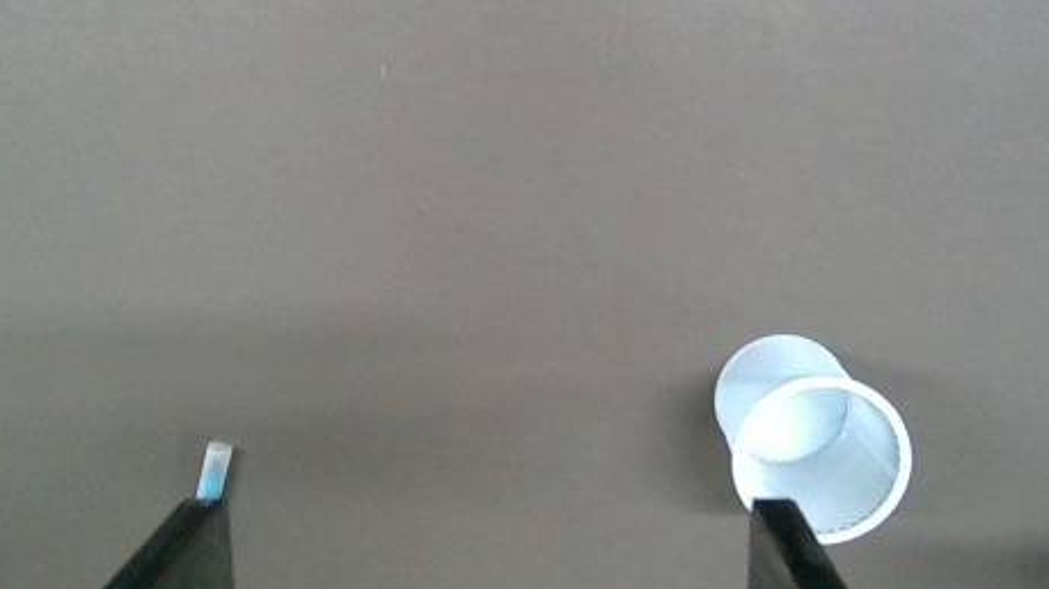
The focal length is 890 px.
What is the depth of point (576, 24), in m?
0.516
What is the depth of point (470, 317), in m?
0.545
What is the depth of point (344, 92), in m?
0.528
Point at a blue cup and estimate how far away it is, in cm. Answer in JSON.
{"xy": [816, 450], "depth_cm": 54.0}
